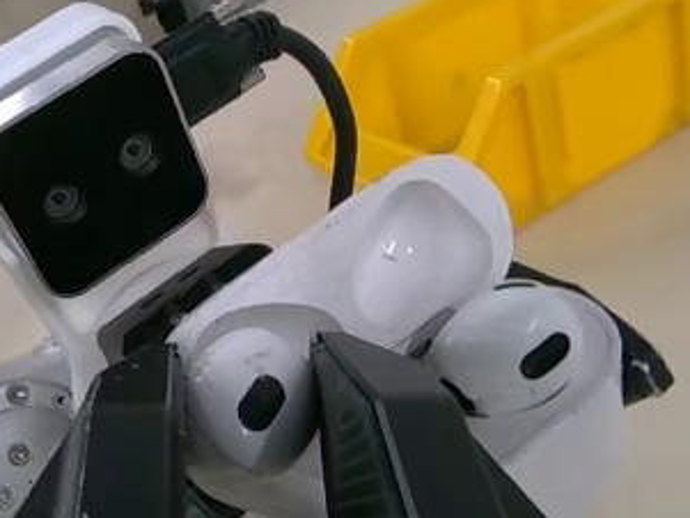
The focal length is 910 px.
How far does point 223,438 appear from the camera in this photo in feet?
0.317

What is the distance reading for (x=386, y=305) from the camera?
121 millimetres

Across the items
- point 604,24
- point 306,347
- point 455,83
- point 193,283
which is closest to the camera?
point 306,347

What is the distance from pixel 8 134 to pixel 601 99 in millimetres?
300

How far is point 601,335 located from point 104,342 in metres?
0.100

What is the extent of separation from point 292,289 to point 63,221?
7.0 cm

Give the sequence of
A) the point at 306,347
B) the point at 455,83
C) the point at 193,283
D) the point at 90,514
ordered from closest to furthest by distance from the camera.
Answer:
the point at 90,514 < the point at 306,347 < the point at 193,283 < the point at 455,83

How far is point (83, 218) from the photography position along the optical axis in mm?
171

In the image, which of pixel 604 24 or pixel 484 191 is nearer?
pixel 484 191

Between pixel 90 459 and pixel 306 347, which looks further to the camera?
pixel 306 347

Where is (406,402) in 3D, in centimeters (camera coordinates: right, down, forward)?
(0.5, 1.2, 7.9)

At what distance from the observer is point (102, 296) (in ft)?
0.590

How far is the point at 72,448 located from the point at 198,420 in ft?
0.088

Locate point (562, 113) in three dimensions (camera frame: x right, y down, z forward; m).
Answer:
(0.088, -0.059, 0.391)

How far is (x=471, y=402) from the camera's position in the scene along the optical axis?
0.122 m

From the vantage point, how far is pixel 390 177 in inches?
4.93

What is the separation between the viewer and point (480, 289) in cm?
12.4

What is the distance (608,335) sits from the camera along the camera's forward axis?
12.8 centimetres

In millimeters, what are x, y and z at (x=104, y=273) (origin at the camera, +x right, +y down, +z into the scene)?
(-49, 3, 178)

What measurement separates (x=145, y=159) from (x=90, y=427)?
10.9cm

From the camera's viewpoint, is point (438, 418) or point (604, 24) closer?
point (438, 418)

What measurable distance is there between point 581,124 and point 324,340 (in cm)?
32.5

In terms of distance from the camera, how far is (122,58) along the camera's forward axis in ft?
0.542
